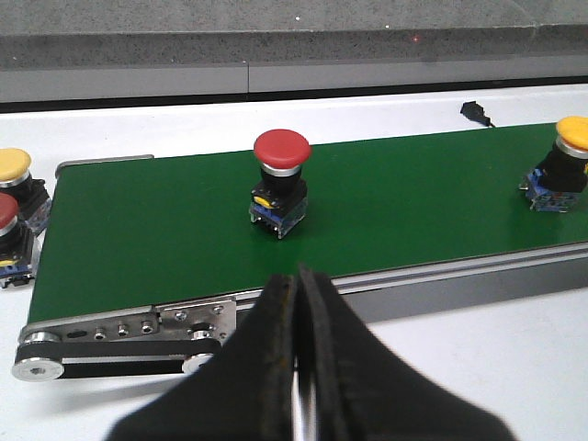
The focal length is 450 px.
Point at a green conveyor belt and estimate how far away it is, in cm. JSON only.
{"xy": [150, 231], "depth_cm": 33.8}
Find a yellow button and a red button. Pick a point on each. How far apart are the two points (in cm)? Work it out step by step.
Yellow button: pixel (15, 160), depth ≈ 37.6 cm
Red button: pixel (280, 147), depth ≈ 30.3 cm
Gap in the image plane ≈ 22.1 cm
Depth gap = 37.6 − 30.3 = 7.3 cm
Distance = √(gap in the image plane² + depth gap²) = √(22.1² + 7.3²) = 23.3 cm
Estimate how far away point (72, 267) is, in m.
0.31
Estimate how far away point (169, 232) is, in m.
0.34
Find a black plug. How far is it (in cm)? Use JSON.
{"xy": [472, 110], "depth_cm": 60.3}
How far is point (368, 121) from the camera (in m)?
0.58
